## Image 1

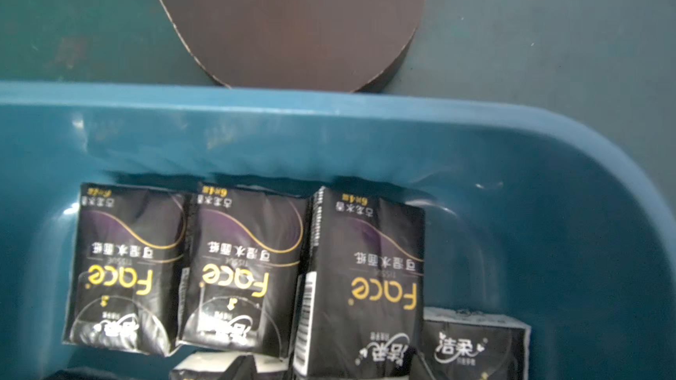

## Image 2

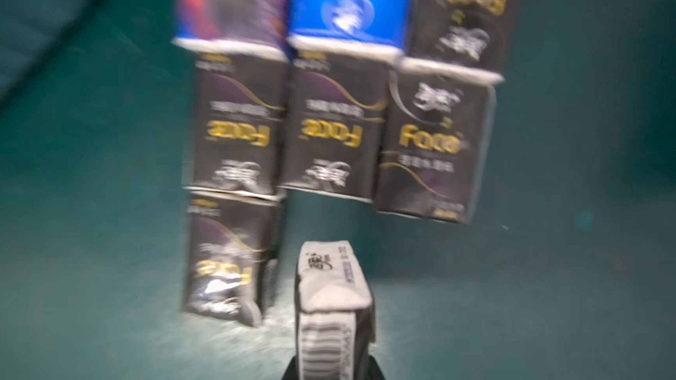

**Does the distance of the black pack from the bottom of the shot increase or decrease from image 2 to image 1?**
Decrease.

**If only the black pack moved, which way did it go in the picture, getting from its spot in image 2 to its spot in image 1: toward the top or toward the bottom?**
Toward the bottom.

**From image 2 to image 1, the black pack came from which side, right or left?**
Right.

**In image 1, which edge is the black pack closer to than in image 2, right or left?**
Left.

